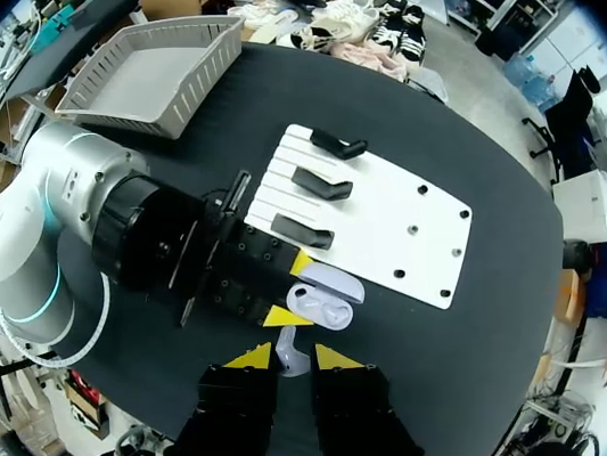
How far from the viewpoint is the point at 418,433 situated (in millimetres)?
252

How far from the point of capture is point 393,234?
0.956 ft

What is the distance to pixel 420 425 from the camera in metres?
0.255

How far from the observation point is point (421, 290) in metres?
0.282

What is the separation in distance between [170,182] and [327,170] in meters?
0.216

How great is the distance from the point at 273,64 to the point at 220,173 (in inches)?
8.75

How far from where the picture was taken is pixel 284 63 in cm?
34.3

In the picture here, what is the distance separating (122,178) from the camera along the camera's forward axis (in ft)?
0.478

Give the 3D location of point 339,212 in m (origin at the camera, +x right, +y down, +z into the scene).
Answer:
(0.045, -0.019, 0.292)

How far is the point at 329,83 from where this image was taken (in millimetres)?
338

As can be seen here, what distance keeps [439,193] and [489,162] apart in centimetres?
16.8

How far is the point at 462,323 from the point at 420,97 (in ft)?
1.248

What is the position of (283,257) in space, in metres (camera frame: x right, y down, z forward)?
(-0.015, 0.021, 0.170)

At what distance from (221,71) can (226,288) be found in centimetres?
35.5

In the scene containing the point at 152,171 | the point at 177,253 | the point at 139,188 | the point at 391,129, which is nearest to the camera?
the point at 139,188

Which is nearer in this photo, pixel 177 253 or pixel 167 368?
pixel 177 253

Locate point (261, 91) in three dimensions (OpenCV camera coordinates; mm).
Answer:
(-63, -215, 329)

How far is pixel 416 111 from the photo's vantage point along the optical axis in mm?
339

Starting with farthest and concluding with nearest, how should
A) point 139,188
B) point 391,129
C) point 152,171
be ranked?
point 391,129
point 152,171
point 139,188

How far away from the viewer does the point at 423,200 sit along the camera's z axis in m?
0.302

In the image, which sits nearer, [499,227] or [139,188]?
[139,188]

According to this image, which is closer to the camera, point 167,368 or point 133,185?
point 133,185
